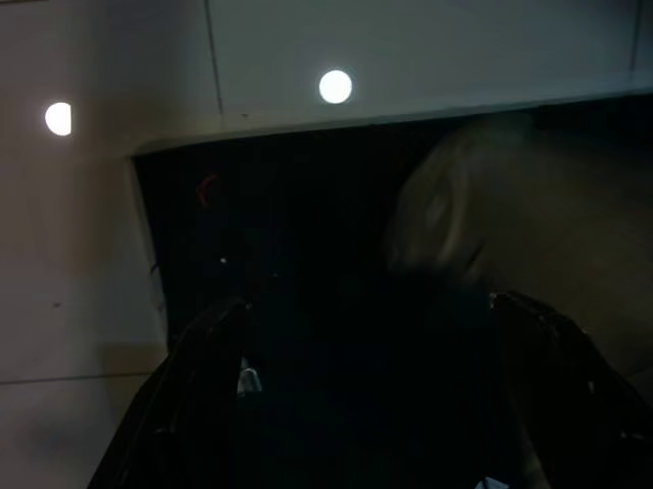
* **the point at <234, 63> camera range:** 52 cm.
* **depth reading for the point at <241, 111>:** 53 cm.
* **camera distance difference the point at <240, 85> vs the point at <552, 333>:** 44 cm.
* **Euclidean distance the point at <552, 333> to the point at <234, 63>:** 53 cm.
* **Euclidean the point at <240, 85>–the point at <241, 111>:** 3 cm.
